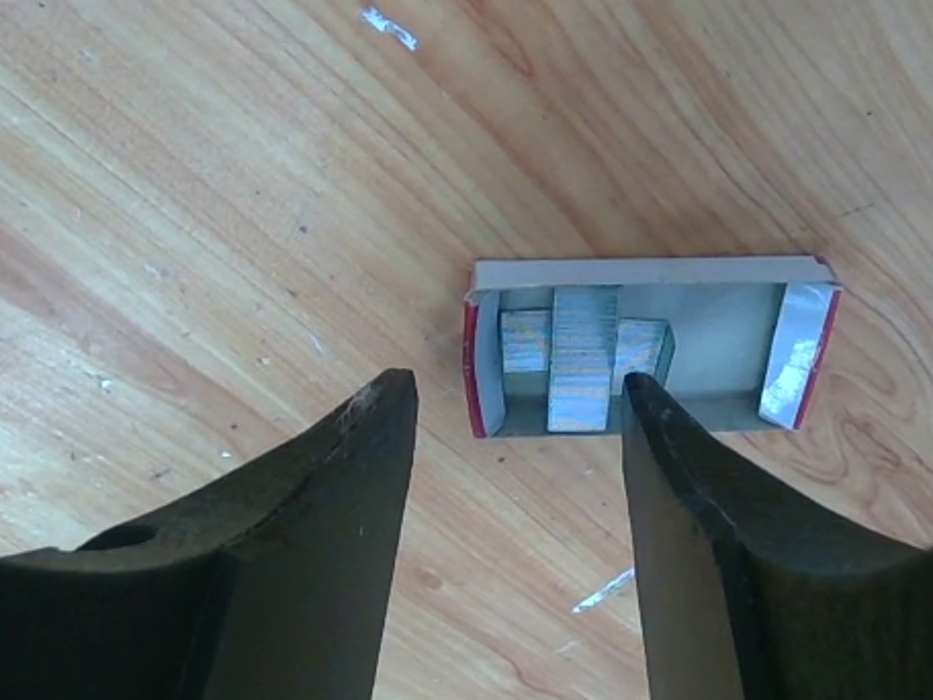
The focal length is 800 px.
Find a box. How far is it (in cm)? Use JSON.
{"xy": [731, 332], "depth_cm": 15.7}
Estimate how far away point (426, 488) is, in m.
0.187
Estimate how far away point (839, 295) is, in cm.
14.7
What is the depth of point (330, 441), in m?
0.106
